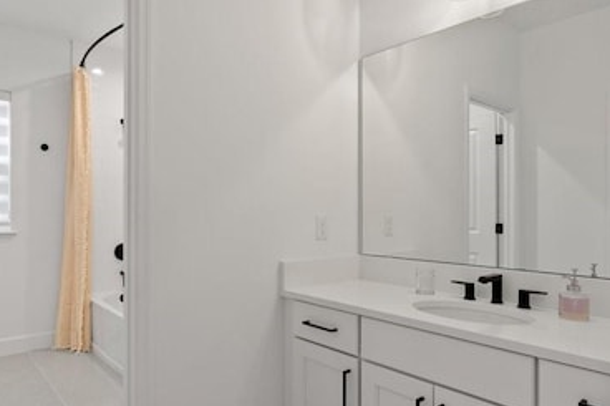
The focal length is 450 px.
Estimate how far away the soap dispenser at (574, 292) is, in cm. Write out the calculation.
Edge pixels: (574, 270), (574, 320)
Real size: about 17.2 cm
Apparent size = 320 - 270 = 50 px
Depth = focal length * real size / apparent size = 450 * 17.2 / 50 = 154.8 cm
